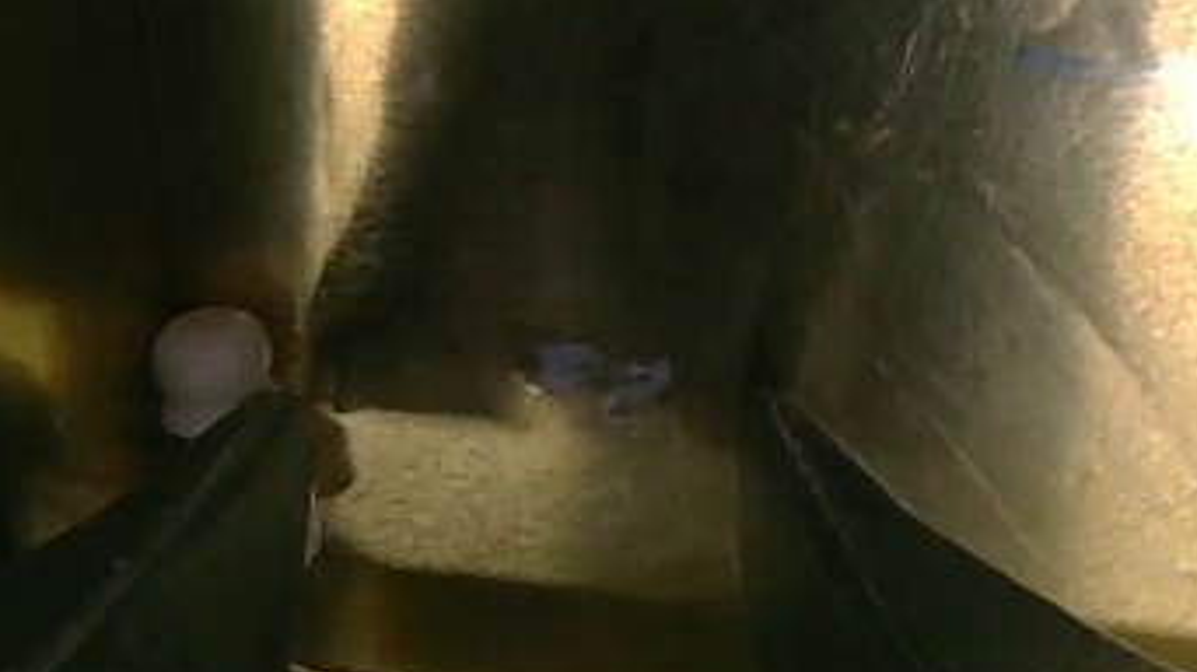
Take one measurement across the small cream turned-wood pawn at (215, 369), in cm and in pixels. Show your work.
Actual size: about 1.1 cm
Edge pixels: (155, 380), (269, 361)
Size in the image = sqrt((269 - 155)^2 + (380 - 361)^2) = 116 px
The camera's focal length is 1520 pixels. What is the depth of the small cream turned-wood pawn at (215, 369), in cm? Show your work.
Distance from the camera = focal length * actual size / size in the image = 1520 * 1.1 / 116 = 14.4 cm
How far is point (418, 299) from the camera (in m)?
0.15
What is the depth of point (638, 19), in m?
0.13
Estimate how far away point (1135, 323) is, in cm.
14.1
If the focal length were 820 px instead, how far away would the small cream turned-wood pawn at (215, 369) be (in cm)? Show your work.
Distance from the camera = focal length * actual size / size in the image = 820 * 1.1 / 116 = 7.8 cm
